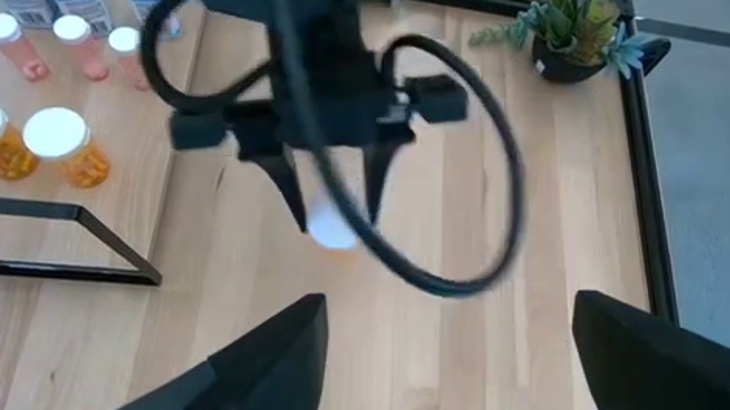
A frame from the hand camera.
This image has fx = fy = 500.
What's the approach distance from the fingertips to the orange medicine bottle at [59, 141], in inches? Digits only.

11.8

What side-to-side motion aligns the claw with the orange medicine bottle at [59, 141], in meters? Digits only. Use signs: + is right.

-0.288

